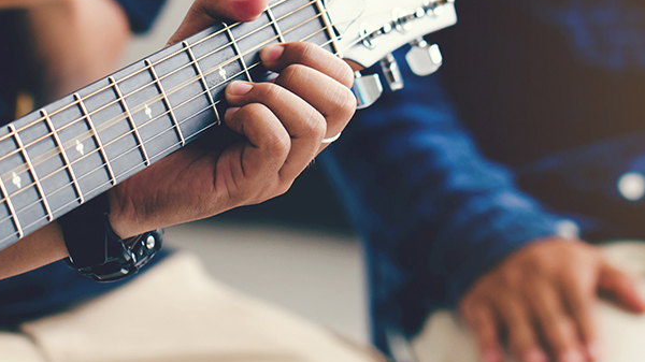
> Does the guitar neck at (17, 175) lie beyond 30cm of the camera? Answer yes or no.
yes
> Tell me: the point at (60, 20) or the wristwatch at (104, 243), which is nearer the camera? Reply in plain English.
The closer one is the wristwatch at (104, 243).
> Depth to the point at (341, 18), please. I need it in centimeters. Reply in plain English.
Approximately 75.4cm.
> What's the depth to the point at (62, 38) in centimeters? Reply in plain English.
The camera is 110.3cm from the point at (62, 38).
> What's the length of the vector from the guitar neck at (17, 175) to the wristwatch at (104, 243) in centimeters? Reply in plain English.
It comes to 11.7cm.
> Need depth of the point at (49, 287) from the camera. I need it in centimeters. Reply in plain English.
Somewhere near 105.0cm.
> Can you measure the point at (60, 20) to the point at (341, 18) in centimeters? Reply in plain English.
Roughly 44.2cm in a straight line.
